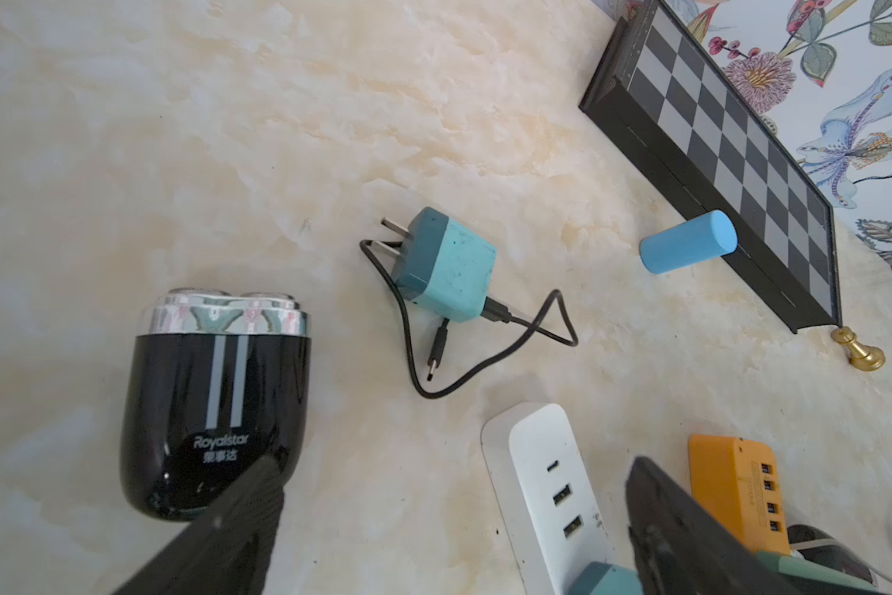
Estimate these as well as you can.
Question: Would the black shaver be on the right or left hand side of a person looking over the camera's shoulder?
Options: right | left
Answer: left

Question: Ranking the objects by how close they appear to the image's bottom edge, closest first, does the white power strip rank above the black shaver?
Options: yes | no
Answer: yes

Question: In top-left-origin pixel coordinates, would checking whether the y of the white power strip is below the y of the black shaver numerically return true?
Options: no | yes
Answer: no

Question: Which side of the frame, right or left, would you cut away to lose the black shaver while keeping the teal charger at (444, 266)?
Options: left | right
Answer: left

